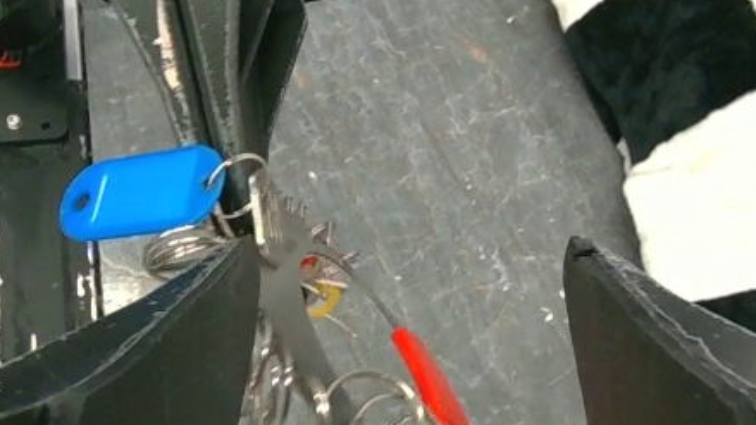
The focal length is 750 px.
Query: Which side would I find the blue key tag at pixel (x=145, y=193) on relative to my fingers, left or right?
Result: Left, I think.
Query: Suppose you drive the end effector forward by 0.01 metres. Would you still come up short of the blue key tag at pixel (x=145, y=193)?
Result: yes
